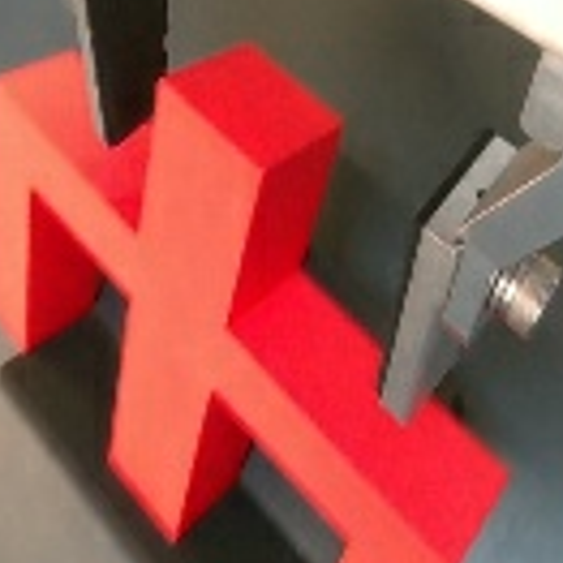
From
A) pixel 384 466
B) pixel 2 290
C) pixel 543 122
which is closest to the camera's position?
pixel 543 122

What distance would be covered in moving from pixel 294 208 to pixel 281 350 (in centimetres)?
2.5

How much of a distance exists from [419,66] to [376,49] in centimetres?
1.5

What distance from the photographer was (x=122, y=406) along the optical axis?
0.194m

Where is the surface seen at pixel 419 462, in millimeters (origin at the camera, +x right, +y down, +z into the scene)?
(30, 30, 150)

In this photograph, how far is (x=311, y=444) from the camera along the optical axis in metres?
0.149

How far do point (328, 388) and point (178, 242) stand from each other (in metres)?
0.043

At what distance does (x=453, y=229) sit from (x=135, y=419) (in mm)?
114

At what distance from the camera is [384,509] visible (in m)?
0.141

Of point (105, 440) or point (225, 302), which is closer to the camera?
point (225, 302)

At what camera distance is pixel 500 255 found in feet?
0.335

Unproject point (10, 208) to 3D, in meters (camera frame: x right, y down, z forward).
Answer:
(-0.083, -0.017, 0.201)

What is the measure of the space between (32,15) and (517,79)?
191 millimetres

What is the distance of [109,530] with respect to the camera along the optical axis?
0.197m

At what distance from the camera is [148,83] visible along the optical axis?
0.559 feet

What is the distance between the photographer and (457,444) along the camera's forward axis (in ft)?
0.515

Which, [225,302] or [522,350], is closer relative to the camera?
[225,302]

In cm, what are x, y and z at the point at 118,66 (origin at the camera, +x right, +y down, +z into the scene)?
(-3.9, -3.8, 16.0)

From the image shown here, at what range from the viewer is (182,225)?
15.5 centimetres

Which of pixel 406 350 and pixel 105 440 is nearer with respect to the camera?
pixel 406 350

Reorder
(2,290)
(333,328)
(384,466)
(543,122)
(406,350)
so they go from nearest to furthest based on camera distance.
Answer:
(543,122)
(406,350)
(384,466)
(333,328)
(2,290)

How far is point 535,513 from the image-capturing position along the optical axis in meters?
0.199
